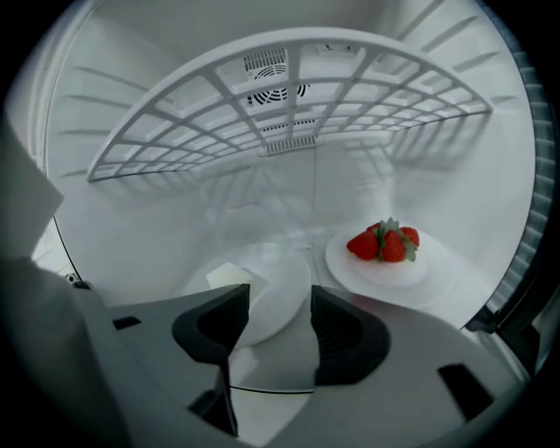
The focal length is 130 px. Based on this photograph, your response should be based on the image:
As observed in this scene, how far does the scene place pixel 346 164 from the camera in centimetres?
19.1

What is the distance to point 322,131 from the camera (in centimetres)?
15.0

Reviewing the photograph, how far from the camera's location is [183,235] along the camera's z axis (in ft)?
0.572

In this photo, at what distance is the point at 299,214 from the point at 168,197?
20.3 cm

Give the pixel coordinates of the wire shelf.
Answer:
[289, 96]

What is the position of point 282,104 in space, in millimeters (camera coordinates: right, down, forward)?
(2, -84, 77)

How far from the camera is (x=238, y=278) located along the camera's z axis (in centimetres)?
13.2

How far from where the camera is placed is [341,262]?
137mm

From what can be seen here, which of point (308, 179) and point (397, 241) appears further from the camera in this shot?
point (308, 179)

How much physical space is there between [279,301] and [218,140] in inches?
6.73

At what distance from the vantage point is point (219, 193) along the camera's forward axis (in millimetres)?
218

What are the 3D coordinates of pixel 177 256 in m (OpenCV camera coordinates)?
(-0.146, 0.051, 0.157)

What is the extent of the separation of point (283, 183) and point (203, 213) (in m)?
0.153

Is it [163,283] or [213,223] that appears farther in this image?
[213,223]

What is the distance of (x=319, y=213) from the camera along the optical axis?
219mm

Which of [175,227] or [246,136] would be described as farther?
[175,227]

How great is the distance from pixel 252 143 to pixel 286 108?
89 mm

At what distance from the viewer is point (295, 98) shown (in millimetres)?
70
